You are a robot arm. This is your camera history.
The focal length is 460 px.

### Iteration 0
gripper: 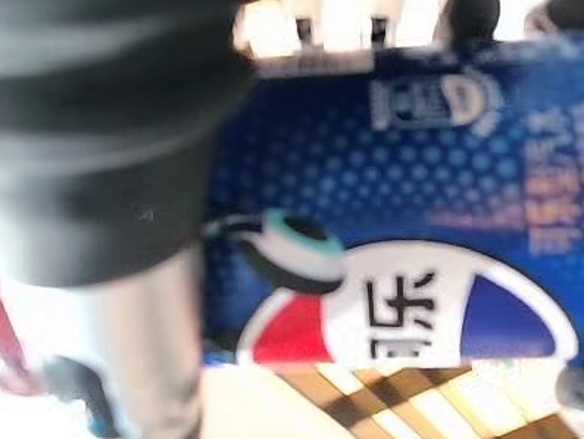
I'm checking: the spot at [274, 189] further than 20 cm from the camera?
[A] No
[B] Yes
[A]

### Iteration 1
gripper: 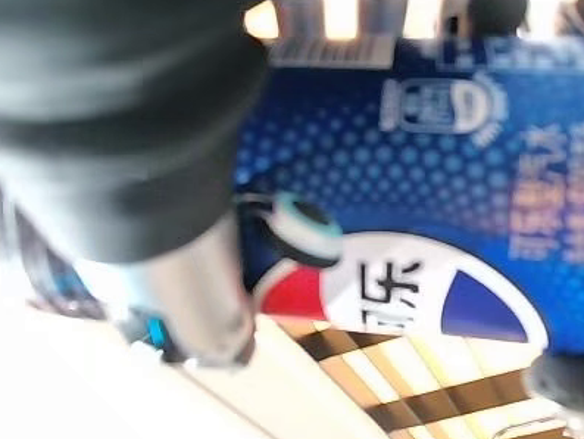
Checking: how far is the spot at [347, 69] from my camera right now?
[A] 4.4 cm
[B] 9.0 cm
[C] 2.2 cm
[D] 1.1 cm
[B]
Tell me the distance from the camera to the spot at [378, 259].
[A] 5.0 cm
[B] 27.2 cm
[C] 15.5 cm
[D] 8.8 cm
[D]
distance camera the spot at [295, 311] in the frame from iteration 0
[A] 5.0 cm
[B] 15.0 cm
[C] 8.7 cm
[C]

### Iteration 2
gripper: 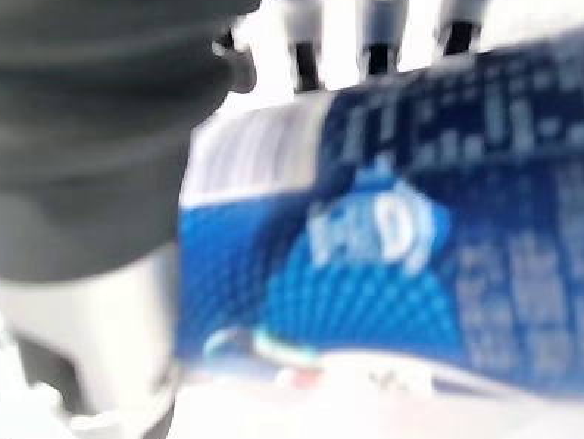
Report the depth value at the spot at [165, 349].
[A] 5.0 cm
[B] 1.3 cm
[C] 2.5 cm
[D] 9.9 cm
[D]
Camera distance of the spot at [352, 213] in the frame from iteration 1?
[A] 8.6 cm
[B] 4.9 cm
[A]
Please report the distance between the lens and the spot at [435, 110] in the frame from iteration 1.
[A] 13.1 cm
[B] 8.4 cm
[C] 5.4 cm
[B]
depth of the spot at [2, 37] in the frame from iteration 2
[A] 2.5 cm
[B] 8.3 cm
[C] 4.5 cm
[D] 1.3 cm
[C]
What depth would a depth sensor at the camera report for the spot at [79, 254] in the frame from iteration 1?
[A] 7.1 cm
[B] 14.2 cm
[A]
